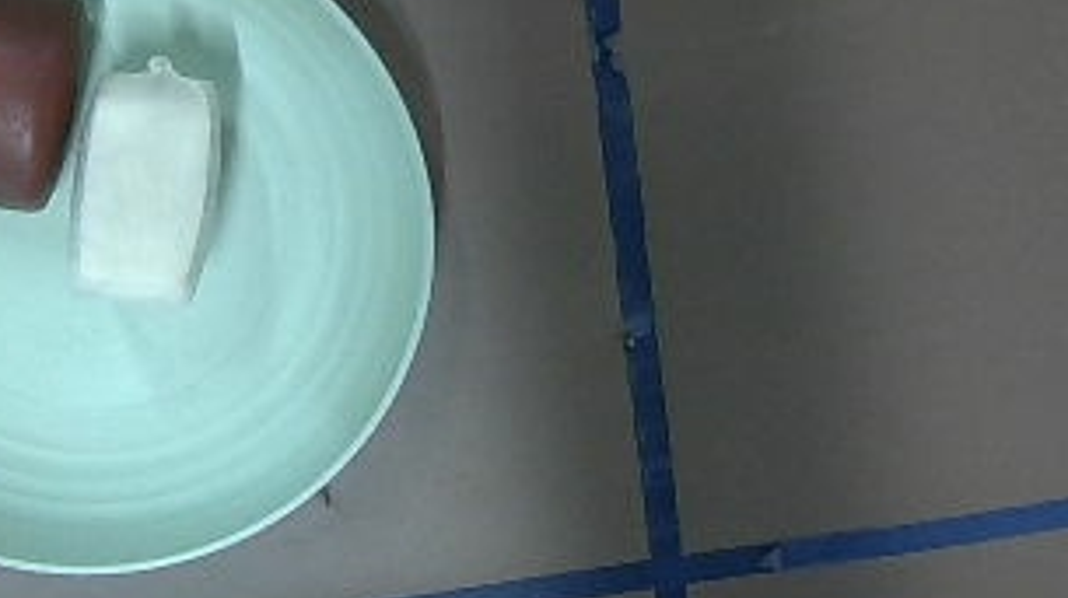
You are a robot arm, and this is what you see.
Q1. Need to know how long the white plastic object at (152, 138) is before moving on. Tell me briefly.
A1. I'd put the white plastic object at (152, 138) at 2.6 inches.

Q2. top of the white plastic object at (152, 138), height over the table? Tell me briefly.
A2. It reaches 2.1 inches.

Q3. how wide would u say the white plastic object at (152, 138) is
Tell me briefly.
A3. 1.4 inches, roughly.

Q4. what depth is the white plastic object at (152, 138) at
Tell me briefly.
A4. Approximately 16.8 inches.

